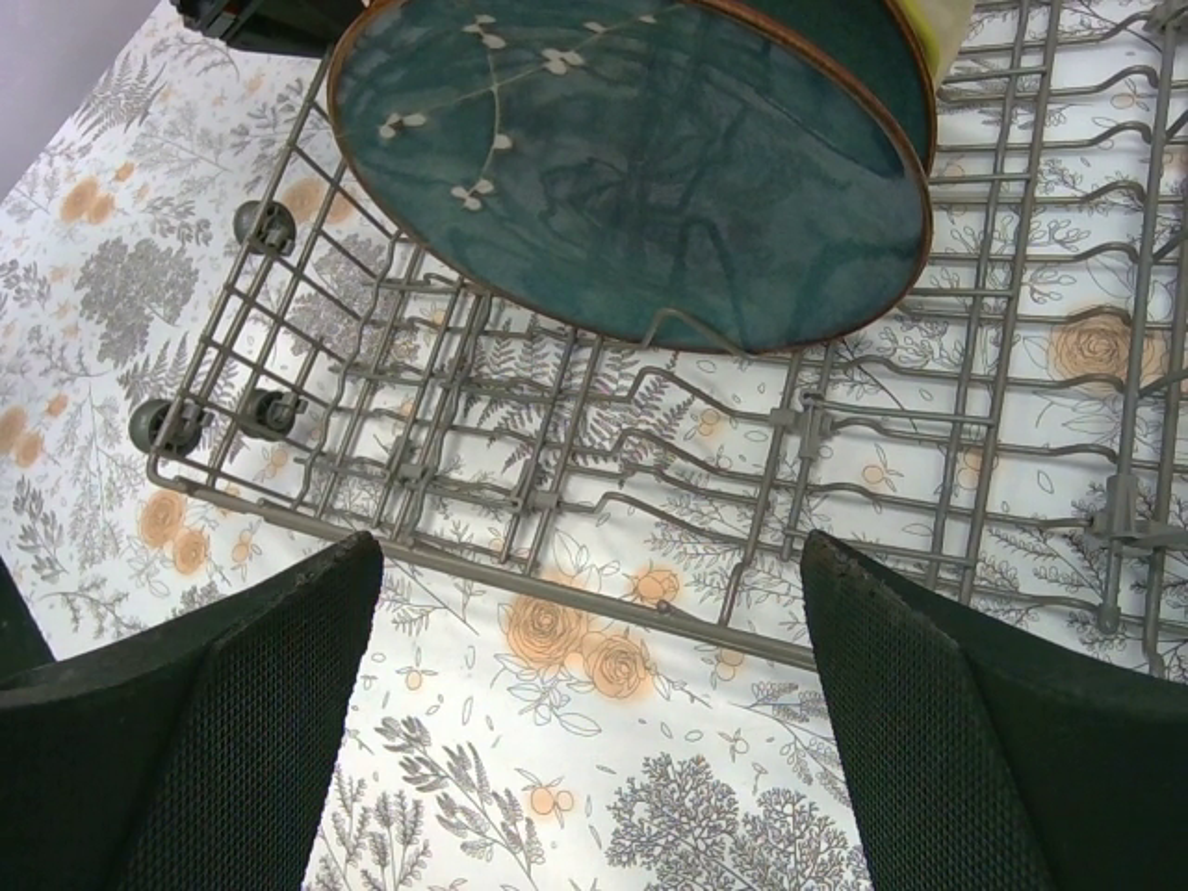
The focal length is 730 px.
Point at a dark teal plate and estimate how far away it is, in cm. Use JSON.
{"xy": [617, 162], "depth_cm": 23.7}
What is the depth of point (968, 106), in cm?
34.7
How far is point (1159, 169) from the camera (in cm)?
30.0
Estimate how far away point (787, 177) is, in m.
0.218
